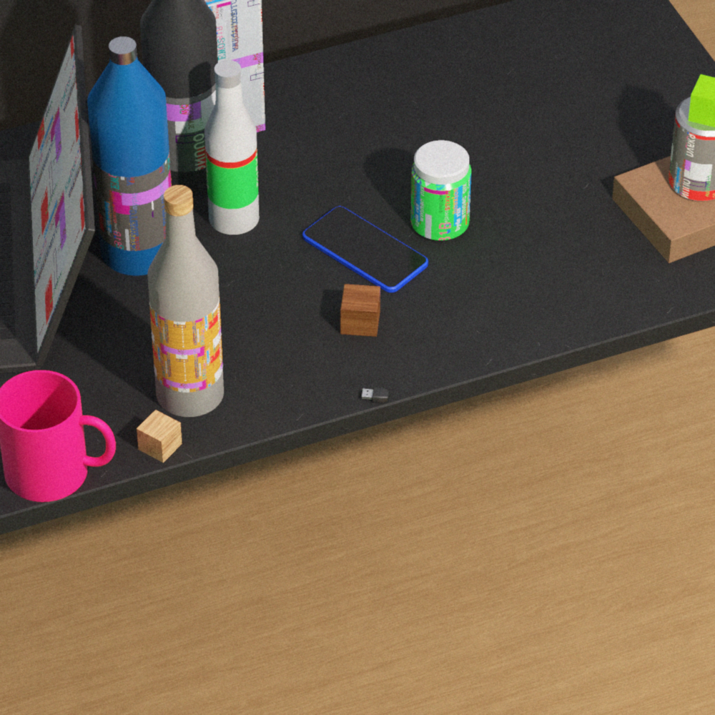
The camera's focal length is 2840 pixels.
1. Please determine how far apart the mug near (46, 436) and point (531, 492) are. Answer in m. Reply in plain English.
The direct distance between the mug near (46, 436) and point (531, 492) works out to 1.36 m.
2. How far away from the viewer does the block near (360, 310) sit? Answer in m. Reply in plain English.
In this image, the depth of the block near (360, 310) is roughly 3.22 m.
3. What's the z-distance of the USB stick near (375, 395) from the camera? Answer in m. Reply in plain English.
In this image, the depth of the USB stick near (375, 395) is roughly 3.17 m.
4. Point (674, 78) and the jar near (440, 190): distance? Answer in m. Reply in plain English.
The vector from point (674, 78) to the jar near (440, 190) has a length of 0.44 m.
